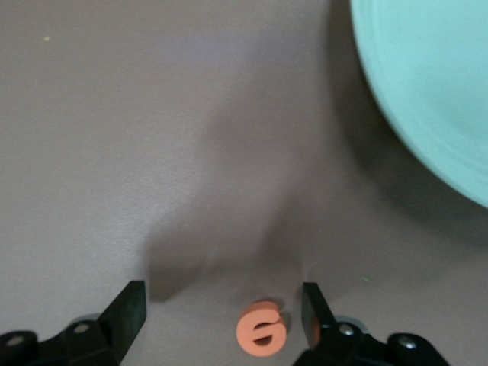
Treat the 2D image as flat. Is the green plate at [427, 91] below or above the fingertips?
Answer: above
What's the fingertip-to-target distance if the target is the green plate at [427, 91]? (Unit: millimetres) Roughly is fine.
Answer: 142
